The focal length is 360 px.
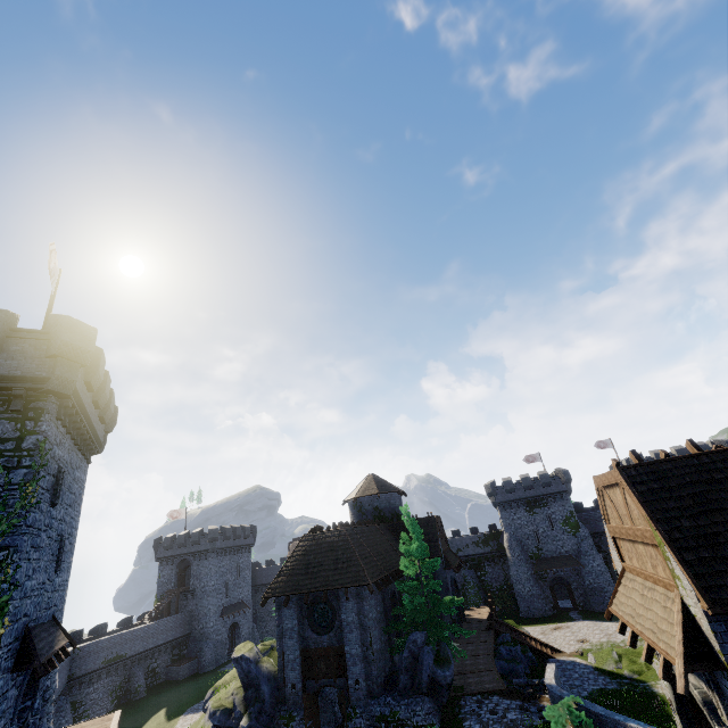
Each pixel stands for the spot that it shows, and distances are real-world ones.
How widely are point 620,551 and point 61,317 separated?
2347cm

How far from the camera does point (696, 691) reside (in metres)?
9.06

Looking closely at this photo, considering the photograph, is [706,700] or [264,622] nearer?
[706,700]

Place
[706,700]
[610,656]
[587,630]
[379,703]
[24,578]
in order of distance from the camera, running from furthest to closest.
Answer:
[587,630], [610,656], [379,703], [24,578], [706,700]

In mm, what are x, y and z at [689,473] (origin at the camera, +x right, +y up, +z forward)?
(8911, -3001, 9953)

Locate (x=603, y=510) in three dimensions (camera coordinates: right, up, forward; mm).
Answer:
(8742, -5336, 13289)

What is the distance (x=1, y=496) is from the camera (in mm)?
12727

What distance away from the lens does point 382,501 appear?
34.9 metres

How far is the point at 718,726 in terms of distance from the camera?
8.42 metres

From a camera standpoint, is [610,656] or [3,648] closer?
[3,648]

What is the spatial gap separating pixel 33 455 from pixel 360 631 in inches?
714

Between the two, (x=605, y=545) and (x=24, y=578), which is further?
(x=605, y=545)

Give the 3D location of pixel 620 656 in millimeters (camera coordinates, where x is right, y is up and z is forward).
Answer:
(17793, -20318, 25250)

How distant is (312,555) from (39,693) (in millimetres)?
13371

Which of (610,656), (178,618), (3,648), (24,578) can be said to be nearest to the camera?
(3,648)

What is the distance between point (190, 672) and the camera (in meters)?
46.5

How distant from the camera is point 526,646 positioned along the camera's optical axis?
2717cm

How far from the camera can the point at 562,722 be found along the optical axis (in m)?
14.5

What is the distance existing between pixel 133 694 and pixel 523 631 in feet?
141

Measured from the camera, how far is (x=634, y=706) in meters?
19.6

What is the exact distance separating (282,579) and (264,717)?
21.1ft

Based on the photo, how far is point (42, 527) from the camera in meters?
14.4

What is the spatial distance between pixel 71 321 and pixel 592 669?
37.0 m
